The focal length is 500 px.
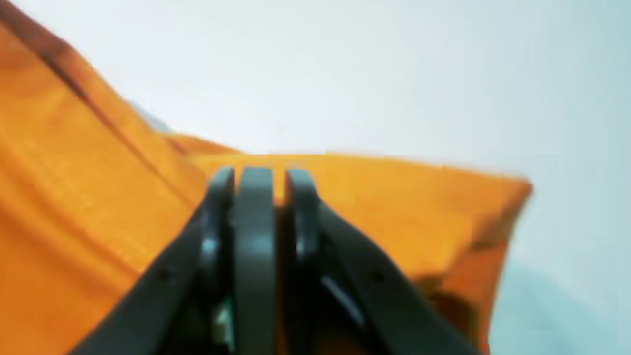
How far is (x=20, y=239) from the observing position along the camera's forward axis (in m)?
0.184

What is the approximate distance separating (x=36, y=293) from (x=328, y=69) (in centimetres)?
15.7

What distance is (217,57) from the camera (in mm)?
233

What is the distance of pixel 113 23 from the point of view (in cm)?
23.1

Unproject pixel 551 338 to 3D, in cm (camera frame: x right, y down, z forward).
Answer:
(10.4, 7.2, 22.7)

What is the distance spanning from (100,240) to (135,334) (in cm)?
12.9

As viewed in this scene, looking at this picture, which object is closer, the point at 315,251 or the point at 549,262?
the point at 315,251

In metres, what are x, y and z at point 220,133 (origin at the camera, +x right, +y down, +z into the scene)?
(-0.044, -0.020, 0.228)

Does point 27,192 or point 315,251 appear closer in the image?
point 315,251

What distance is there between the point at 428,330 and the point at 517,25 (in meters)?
0.210

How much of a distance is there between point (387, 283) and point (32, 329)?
166mm

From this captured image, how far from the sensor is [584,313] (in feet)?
0.755

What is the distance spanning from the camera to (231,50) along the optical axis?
0.234m

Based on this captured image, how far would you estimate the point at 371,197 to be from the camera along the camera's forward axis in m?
0.196

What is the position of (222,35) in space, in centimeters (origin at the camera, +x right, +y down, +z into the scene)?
(-4.4, -6.5, 23.4)

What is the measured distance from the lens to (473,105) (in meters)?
0.238

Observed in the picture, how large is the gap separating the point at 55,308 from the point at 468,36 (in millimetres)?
214

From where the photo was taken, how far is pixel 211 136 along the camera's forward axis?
22.8cm

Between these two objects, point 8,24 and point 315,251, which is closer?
point 315,251

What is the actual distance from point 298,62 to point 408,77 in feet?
0.167

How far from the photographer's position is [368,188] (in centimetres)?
19.7
